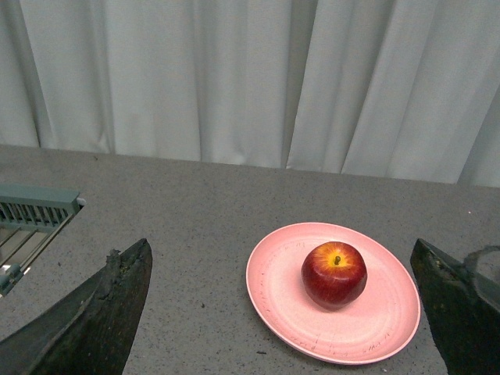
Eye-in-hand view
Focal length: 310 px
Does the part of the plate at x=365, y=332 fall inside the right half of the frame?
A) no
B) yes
B
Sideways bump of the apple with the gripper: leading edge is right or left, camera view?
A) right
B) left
A
